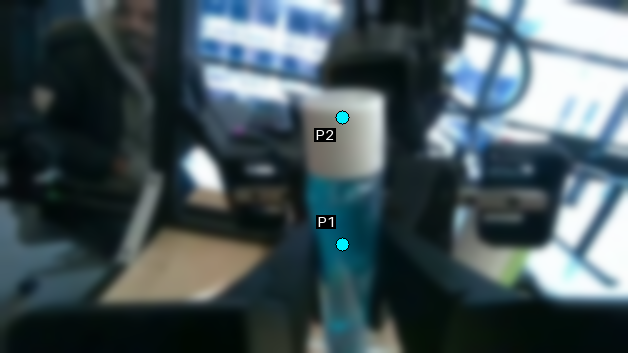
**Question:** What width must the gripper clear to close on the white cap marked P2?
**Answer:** 0.8 inches

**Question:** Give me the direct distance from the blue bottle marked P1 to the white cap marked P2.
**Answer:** 1.5 inches

